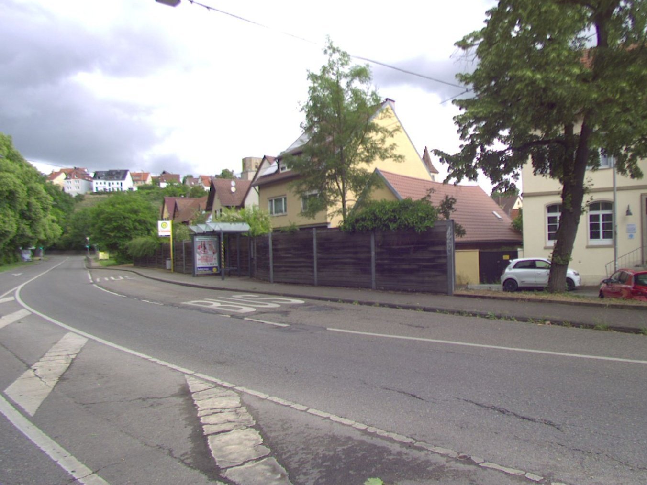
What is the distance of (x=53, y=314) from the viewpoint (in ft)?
44.3

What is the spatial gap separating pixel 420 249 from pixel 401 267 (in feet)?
3.13

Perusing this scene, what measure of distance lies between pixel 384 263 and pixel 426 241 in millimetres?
1776

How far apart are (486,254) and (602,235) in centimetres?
808

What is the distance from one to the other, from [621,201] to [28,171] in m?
57.7

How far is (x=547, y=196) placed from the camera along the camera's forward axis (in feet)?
76.9

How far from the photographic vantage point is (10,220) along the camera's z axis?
52.9m

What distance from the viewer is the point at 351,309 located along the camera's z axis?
40.1 ft

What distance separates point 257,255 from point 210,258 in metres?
5.87

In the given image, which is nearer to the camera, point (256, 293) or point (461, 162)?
point (461, 162)

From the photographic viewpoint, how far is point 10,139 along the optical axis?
6335 centimetres

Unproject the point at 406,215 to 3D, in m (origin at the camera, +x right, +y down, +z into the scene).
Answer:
(2.42, -0.77, 13.73)

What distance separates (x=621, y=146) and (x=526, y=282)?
9.38 m

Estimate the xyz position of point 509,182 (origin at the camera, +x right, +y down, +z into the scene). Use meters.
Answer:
(6.40, -2.00, 15.86)

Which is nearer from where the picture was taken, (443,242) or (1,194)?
(443,242)

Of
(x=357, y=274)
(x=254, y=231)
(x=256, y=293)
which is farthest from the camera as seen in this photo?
(x=254, y=231)

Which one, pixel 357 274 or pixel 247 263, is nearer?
pixel 357 274

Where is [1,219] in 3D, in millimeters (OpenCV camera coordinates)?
(-32781, -2261, 52336)

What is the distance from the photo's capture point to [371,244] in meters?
15.4

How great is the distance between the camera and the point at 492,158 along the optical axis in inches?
579

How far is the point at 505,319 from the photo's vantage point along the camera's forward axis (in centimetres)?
946

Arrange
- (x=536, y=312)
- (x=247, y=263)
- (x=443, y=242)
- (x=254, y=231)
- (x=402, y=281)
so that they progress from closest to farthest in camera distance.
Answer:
(x=536, y=312), (x=443, y=242), (x=402, y=281), (x=254, y=231), (x=247, y=263)

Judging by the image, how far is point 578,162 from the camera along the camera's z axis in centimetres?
1261
